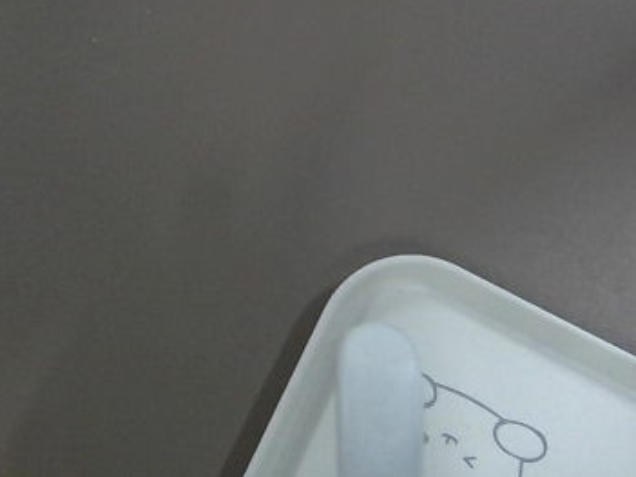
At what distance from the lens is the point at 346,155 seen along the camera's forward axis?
0.309 m

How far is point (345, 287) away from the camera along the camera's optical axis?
277mm

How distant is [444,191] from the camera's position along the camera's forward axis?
311 mm

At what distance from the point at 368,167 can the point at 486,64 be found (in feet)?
0.230

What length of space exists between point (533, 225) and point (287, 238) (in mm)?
94

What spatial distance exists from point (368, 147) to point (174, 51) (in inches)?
3.12

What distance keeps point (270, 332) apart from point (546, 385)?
0.097m

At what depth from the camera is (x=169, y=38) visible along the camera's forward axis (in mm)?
312

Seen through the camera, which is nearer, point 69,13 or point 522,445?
point 522,445

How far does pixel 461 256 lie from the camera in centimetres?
30.3

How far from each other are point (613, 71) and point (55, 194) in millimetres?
225

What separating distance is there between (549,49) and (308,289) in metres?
0.147

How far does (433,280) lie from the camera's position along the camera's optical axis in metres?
0.292

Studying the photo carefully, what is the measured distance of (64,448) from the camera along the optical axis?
0.845 feet

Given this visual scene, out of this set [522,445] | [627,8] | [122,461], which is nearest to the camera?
[122,461]

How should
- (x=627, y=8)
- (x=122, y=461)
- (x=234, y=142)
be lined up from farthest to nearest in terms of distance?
(x=627, y=8) → (x=234, y=142) → (x=122, y=461)

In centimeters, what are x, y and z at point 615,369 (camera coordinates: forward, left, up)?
(29.4, -10.5, -4.6)

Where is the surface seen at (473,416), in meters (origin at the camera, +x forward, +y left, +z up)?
(0.282, -0.052, -0.060)

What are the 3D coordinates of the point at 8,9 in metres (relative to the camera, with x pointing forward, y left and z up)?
(0.304, 0.110, 0.081)

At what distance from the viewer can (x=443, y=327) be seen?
291mm

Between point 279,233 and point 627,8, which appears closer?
point 279,233

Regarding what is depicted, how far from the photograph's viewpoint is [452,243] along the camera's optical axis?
0.998 feet
